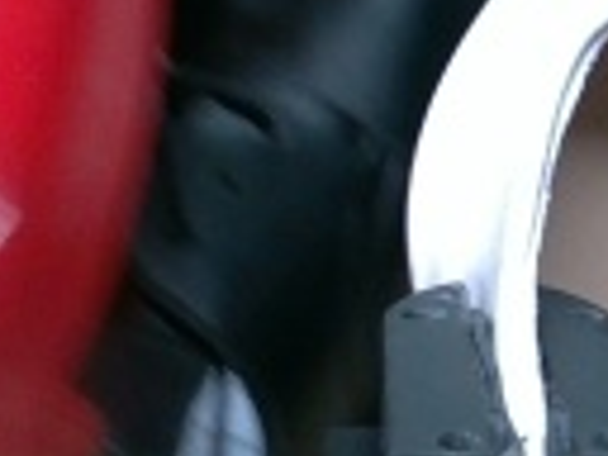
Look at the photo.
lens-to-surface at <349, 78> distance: 0.263 metres
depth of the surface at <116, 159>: 0.139 metres
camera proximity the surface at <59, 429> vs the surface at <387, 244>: the surface at <59, 429>
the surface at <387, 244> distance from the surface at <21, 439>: 0.143 metres
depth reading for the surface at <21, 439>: 0.139 metres
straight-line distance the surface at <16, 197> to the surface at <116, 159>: 0.014 metres
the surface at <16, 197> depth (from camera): 0.132 metres
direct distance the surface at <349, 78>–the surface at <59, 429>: 0.143 metres
